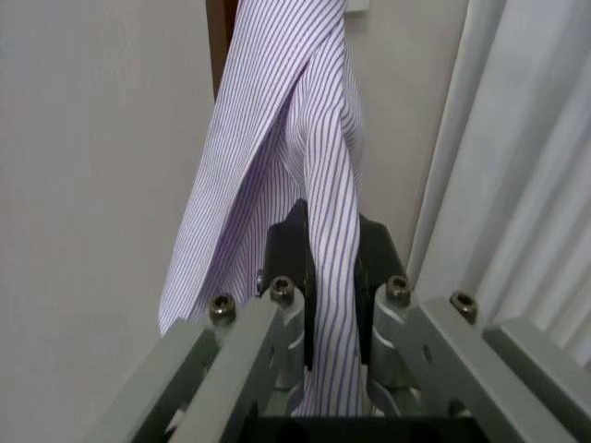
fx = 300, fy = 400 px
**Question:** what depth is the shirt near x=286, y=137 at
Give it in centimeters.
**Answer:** 14.5

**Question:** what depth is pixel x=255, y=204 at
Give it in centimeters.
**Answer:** 16.3

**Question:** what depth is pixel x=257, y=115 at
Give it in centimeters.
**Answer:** 15.2

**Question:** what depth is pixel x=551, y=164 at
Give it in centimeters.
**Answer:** 42.5

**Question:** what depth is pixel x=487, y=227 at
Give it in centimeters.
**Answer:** 51.8

